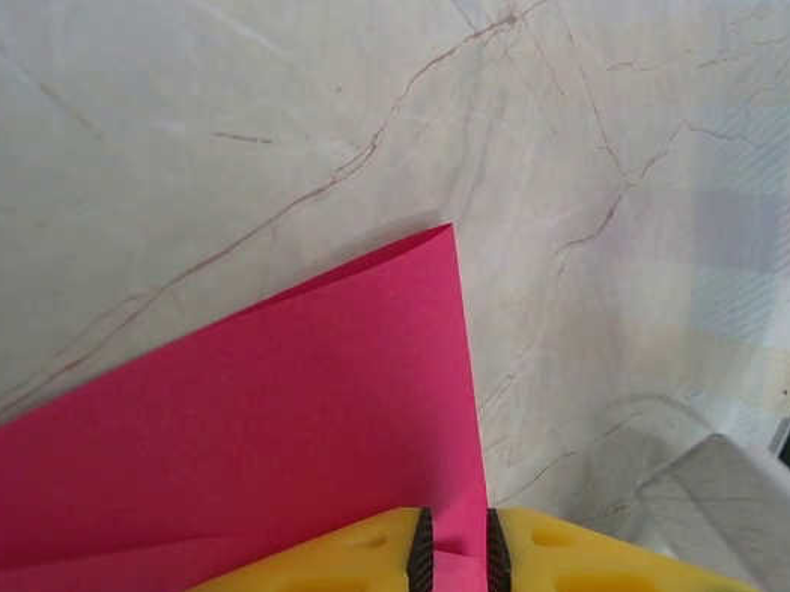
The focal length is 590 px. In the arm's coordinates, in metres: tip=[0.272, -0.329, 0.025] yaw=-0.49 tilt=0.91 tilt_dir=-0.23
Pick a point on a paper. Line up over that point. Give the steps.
Paper: at (313, 413)
Where the gripper would land: (425, 521)
Gap right in the image ≈ -0.019 m
Gap up in the image ≈ 0.026 m
Image right, in the arm's axes = (cos(yaw), sin(yaw)) = (cos(-0.49), sin(-0.49)) = (0.882, -0.471)
Image up, in the arm's axes = (-sin(yaw), cos(yaw)) = (0.471, 0.882)
Move = gap right × image right + gap up × image up = -0.019 × (0.882, -0.471) + 0.026 × (0.471, 0.882) = (-0.005, 0.032) m
Goal = tip + move = (0.272, -0.329) + (-0.005, 0.032) = (0.267, -0.297) m
Distance to move = √((-0.005)² + 0.032²) = 0.032 m
Lined up already (within 0.02 m)? 0.032 ≥ 0.02, so no
